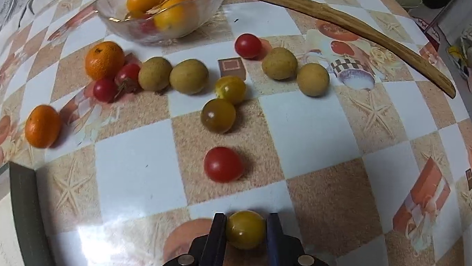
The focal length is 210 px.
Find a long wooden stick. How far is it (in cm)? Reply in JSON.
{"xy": [320, 11], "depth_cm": 17.7}
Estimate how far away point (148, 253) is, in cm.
12.1
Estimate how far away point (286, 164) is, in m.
0.14
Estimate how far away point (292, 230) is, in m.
0.13
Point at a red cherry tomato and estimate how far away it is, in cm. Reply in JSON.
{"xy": [224, 166], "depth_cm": 12.0}
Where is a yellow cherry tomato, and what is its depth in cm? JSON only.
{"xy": [245, 228], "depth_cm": 11.1}
